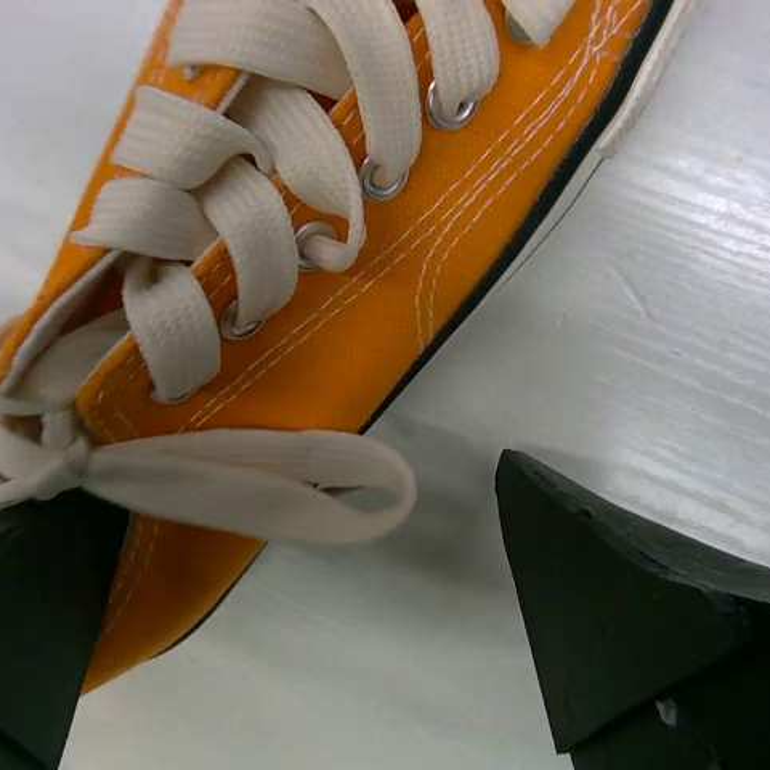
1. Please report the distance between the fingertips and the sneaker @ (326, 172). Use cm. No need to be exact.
roughly 8 centimeters
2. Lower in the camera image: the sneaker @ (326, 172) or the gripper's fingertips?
the gripper's fingertips
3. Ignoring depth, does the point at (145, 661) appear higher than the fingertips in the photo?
no
